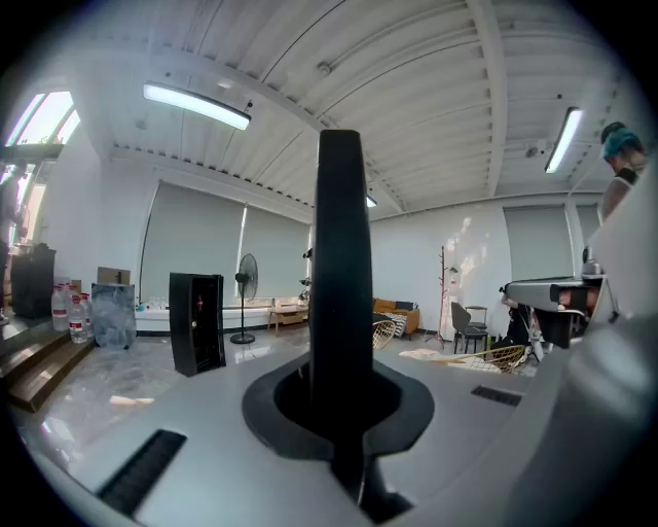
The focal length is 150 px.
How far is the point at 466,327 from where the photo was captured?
60.35 inches

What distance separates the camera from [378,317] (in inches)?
117.55

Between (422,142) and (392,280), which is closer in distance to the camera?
(422,142)

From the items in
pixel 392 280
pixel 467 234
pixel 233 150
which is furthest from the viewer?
pixel 392 280

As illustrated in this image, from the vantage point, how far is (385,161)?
201.8cm

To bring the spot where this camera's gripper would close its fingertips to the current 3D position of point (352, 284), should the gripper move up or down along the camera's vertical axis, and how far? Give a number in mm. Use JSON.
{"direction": "up", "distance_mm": 45}

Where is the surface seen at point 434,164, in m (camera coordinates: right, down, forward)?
(1.576, -1.551, 1.858)

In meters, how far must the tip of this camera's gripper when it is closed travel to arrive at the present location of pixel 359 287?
0.059

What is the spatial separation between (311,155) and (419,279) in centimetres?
305.9

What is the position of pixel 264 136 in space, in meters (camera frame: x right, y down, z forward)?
(-0.878, -1.723, 1.619)

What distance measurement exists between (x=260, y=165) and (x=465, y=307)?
4.407m

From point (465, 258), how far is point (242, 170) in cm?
442.6

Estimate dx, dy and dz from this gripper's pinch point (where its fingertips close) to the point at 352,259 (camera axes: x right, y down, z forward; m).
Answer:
(0.002, -0.056, -0.039)

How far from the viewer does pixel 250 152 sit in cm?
190.0

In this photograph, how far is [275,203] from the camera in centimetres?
319.6

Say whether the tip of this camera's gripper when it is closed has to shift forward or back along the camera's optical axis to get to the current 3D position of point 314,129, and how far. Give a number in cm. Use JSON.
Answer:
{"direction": "forward", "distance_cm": 124.6}

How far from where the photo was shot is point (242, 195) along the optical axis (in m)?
2.732

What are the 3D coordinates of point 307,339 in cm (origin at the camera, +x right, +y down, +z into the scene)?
(-40.1, 128.4, 255.7)

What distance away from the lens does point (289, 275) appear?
141.50 inches

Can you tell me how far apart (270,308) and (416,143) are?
3829 millimetres

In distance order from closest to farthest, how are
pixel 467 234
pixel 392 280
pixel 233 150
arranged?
pixel 233 150, pixel 467 234, pixel 392 280

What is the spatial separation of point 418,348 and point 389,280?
1.674m

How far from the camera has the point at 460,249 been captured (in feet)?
8.194

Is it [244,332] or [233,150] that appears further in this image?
[244,332]

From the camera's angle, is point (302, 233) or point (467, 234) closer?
point (467, 234)

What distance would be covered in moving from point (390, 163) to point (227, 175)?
2.847m

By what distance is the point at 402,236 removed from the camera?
3.364m
